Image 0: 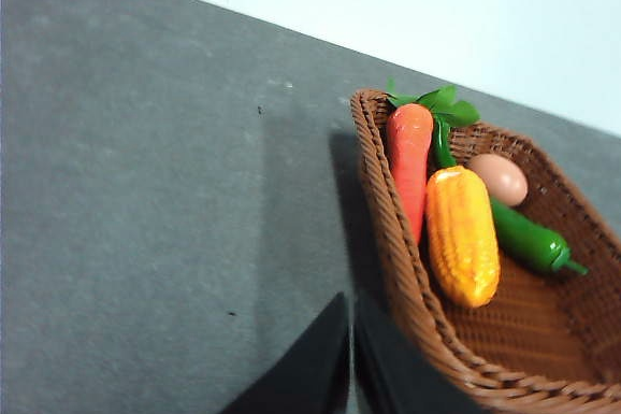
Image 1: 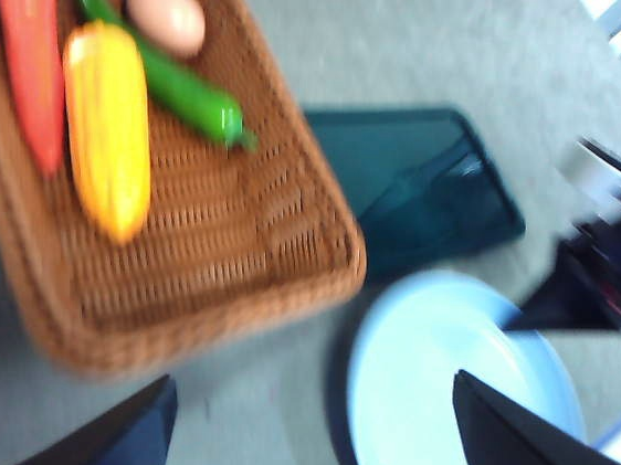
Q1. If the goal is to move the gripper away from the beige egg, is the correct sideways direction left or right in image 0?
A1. left

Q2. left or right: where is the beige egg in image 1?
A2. left

